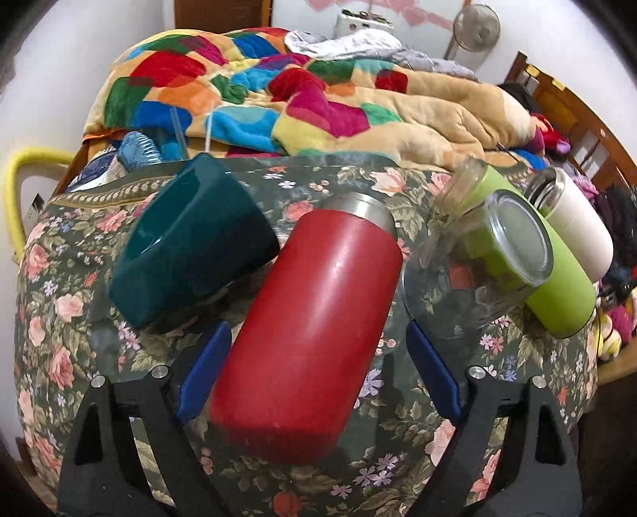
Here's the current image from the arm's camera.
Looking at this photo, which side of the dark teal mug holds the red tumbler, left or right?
right
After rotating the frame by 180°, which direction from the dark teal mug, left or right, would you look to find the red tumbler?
left
